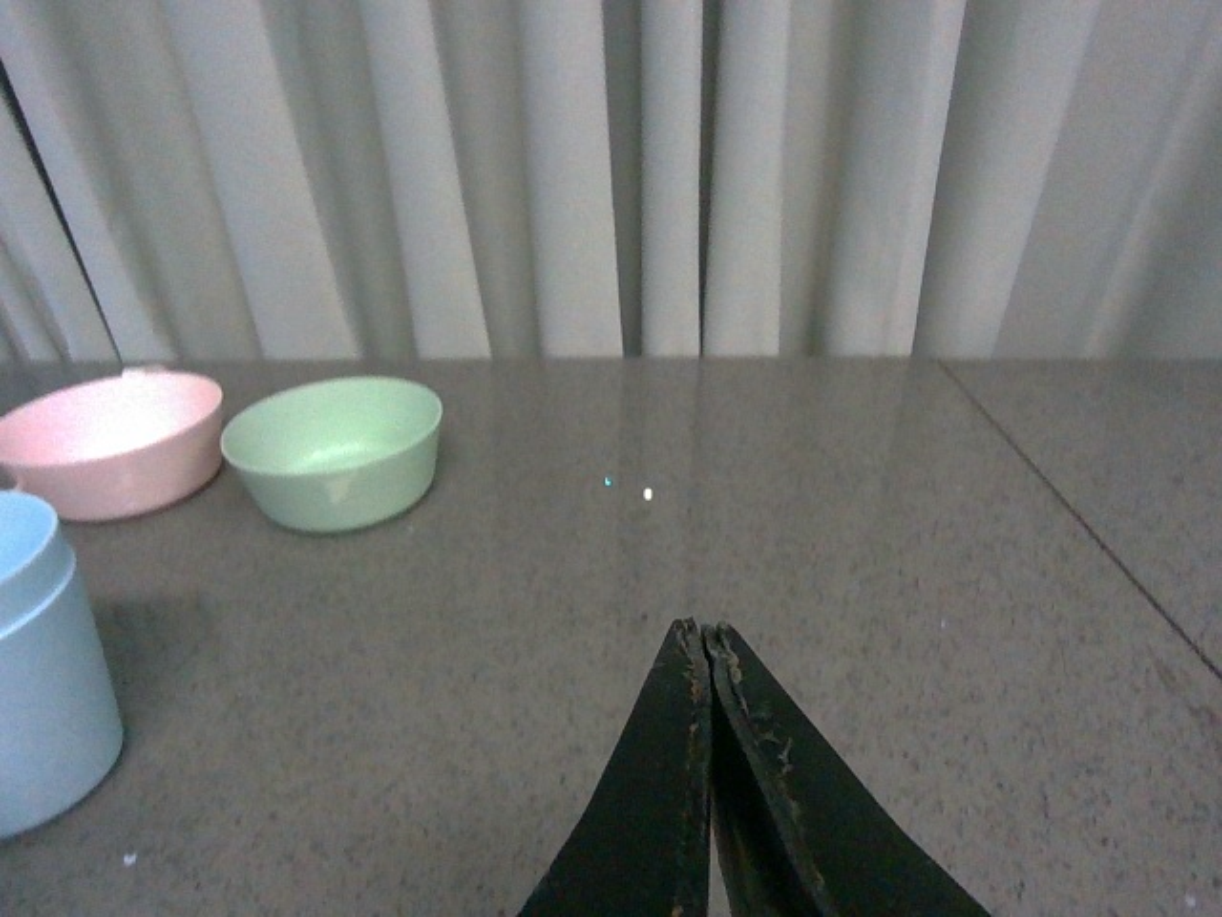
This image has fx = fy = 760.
1. In this wrist photo, which way must the pink bowl @ (149, 425) be shifted sideways to sit at the horizontal centre?
Right.
2. With fingers that open to 5.9 cm, is the green bowl @ (294, 453) narrow enough for the gripper to close around it? Yes or no?
No.
3. Determine whether the green bowl @ (294, 453) must move left or right to become horizontally centred in the image.
Right.
